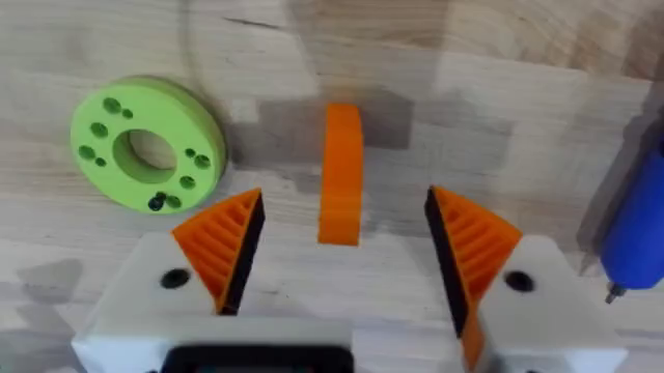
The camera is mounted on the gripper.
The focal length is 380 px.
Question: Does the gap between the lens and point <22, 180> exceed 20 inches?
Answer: No.

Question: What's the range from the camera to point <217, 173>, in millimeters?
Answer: About 242 millimeters.

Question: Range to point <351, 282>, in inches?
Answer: About 12.4 inches.

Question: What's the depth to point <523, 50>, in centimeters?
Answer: About 22.1 centimeters.

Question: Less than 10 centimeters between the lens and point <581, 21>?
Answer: No.

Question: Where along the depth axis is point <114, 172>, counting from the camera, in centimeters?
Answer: About 23.8 centimeters.

